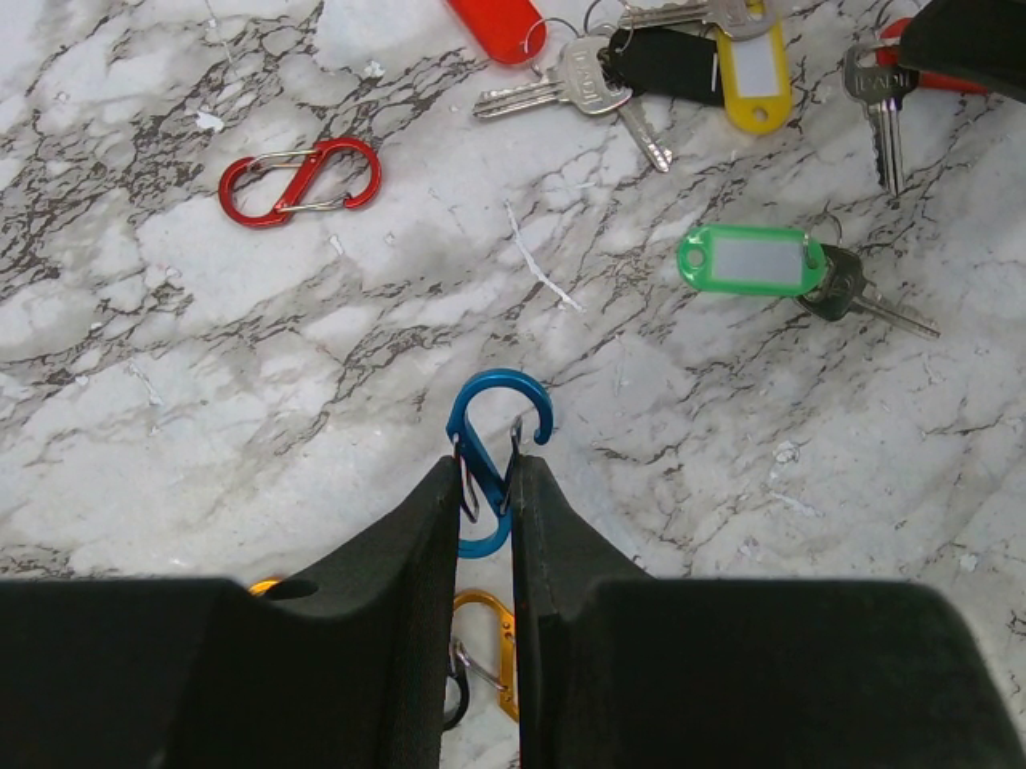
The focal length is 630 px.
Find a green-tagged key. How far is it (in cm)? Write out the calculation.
Position in the image: (722, 257)
Opposite edges: (678, 255), (827, 266)
Apparent size = √((827 - 678)² + (266 - 255)²) = 149 px
Real size ≈ 5.0 cm
Distance from the camera = focal length × real size / apparent size = 630 × 5.0 / 149 = 21.1 cm
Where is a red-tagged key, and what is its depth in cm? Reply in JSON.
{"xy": [885, 56], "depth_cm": 21.4}
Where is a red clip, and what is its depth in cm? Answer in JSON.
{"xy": [286, 207], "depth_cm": 19.5}
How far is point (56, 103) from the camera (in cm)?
19.8
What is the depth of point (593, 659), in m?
0.035
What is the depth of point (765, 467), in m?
0.207
